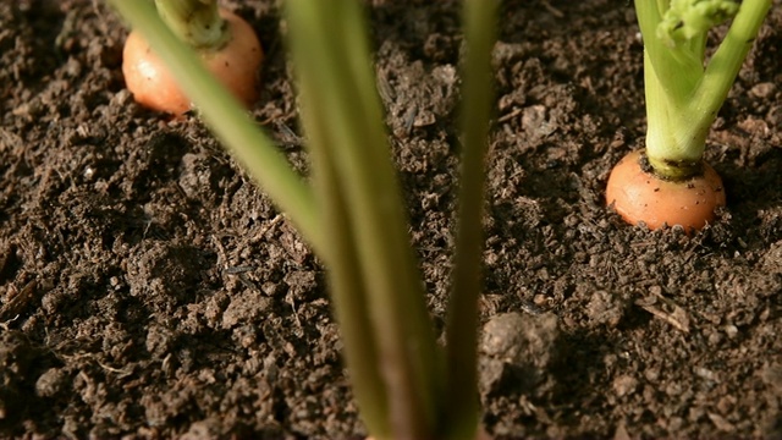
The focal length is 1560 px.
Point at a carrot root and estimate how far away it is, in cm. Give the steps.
Location: (214, 60)
Endpoints: (125, 81), (263, 56)
Size in pixels = √((263 − 125)² + (81 − 56)²) = 140 px
Physical size ≈ 3.9 cm
Distance = focal length × physical size / size in pixels = 1560 × 3.9 / 140 = 43.5 cm
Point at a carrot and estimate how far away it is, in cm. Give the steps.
Location: (664, 196)
Endpoints: (607, 186), (723, 204)
Size in pixels = √((723 − 607)² + (204 − 186)²) = 117 px
Physical size ≈ 2.9 cm
Distance = focal length × physical size / size in pixels = 1560 × 2.9 / 117 = 38.7 cm
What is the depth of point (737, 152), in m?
0.414
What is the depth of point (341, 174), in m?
0.288
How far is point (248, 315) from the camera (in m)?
0.376
